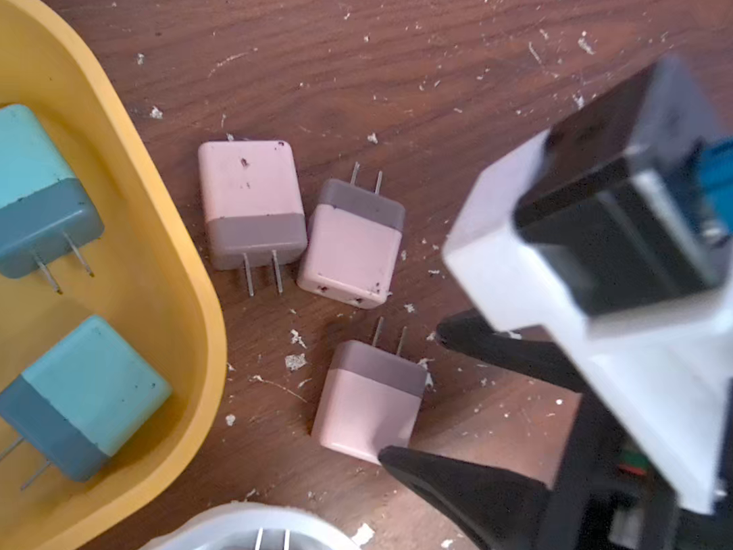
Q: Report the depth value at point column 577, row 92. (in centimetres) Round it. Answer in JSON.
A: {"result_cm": 31}
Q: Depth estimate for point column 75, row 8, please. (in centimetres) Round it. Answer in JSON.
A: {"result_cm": 21}
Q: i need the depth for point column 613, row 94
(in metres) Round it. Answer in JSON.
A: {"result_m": 0.10}
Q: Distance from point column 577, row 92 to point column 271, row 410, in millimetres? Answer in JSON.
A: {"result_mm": 265}
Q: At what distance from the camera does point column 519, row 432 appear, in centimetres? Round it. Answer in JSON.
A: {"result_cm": 25}
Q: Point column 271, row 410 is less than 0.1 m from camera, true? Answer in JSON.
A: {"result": false}
